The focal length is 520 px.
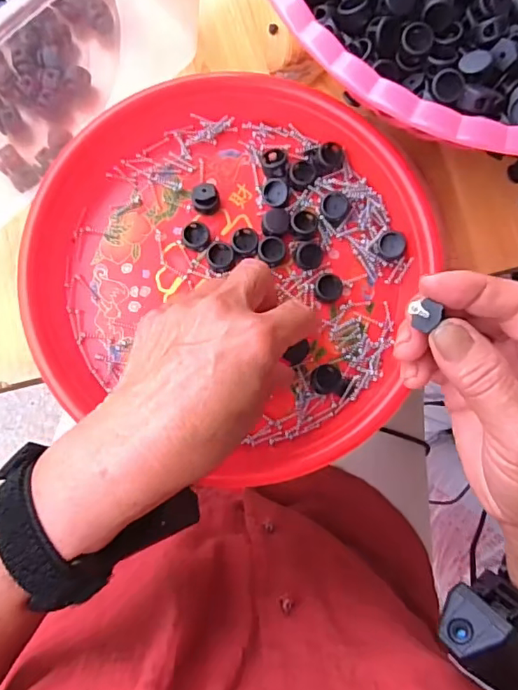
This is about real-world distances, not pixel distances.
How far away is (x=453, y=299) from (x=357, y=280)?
11.2cm

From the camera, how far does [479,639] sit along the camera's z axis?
0.240m

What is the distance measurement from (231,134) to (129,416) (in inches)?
8.14

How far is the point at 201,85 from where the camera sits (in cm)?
32.3

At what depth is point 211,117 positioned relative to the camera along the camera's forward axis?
333 millimetres

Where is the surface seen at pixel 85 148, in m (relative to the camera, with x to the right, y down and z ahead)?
(-0.103, -0.117, 0.310)

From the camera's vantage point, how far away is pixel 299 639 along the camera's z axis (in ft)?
0.903

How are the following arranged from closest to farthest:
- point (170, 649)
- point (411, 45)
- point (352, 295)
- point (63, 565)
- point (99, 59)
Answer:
point (63, 565), point (170, 649), point (411, 45), point (352, 295), point (99, 59)

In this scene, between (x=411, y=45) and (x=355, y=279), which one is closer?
(x=411, y=45)

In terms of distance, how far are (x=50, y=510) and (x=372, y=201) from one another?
251mm

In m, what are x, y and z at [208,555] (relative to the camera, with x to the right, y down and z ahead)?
(-0.033, 0.138, 0.341)

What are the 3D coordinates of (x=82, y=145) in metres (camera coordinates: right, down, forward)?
(-0.105, -0.118, 0.308)

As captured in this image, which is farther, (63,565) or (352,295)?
(352,295)

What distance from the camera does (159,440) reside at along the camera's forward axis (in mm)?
213

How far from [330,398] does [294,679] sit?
5.77 inches

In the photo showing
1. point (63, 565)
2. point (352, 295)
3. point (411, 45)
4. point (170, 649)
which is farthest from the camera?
point (352, 295)

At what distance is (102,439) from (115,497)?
24mm

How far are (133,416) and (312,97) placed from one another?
0.231 meters

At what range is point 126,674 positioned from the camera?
0.223 meters

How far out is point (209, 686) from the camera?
9.19 inches

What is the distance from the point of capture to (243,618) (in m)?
0.287

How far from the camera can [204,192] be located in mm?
317

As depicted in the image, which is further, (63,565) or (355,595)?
(355,595)
